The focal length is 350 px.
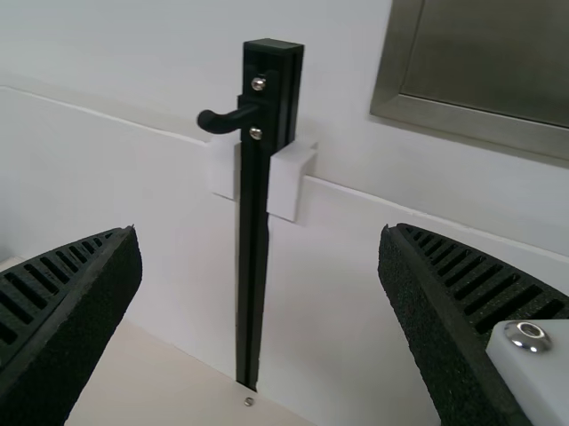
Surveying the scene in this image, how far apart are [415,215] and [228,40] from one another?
1.081 ft

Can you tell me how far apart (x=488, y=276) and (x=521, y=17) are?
1.115 ft

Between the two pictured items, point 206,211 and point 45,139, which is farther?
point 45,139

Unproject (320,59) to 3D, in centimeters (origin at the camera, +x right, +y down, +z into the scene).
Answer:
(4.2, -18.1, 41.1)

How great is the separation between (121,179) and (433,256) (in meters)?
0.440

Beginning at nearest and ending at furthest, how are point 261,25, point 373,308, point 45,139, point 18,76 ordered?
point 373,308 → point 261,25 → point 45,139 → point 18,76

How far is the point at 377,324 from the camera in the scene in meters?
0.366

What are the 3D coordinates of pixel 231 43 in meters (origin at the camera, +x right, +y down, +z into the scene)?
(-0.069, -0.218, 0.447)

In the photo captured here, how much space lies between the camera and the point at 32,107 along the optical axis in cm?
46.7

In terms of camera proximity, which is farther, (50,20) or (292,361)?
(50,20)

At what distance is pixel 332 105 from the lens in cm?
43.1

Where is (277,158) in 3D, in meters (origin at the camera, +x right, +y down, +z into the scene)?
(-0.006, -0.048, 0.311)

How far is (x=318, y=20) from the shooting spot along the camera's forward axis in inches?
15.41

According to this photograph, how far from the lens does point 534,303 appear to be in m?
0.072

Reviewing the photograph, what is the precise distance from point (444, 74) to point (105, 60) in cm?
49.8

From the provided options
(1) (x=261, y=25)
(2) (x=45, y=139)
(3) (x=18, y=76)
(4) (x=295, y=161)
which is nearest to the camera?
(4) (x=295, y=161)

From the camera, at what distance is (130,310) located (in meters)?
0.625

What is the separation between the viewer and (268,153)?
1.057 feet

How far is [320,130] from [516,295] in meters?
0.399

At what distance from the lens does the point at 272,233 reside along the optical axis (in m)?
0.368

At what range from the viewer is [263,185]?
1.119 ft

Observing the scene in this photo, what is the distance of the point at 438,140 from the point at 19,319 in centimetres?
41.2

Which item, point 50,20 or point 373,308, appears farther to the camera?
point 50,20
